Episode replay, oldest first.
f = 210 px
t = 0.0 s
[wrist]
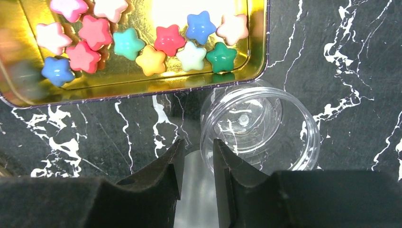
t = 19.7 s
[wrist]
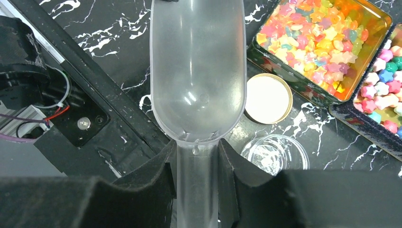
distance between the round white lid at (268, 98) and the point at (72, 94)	0.319 m.
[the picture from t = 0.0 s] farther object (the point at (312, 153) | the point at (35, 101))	The point at (312, 153).
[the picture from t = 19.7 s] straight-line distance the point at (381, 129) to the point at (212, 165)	0.326 m.
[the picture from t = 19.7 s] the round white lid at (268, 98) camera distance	0.349 m.
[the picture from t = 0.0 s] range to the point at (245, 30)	0.154 m.
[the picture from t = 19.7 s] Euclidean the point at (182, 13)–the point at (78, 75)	0.289 m.
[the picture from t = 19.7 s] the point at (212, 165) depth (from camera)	0.117 m.
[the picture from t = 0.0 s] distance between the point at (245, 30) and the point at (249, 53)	0.020 m.
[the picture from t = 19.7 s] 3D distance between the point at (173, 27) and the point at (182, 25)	0.006 m.
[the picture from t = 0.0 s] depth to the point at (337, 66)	0.184 m.
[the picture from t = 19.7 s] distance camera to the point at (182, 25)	0.124 m.
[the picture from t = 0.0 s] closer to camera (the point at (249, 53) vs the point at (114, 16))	The point at (114, 16).
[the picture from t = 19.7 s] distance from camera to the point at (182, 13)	0.124 m.
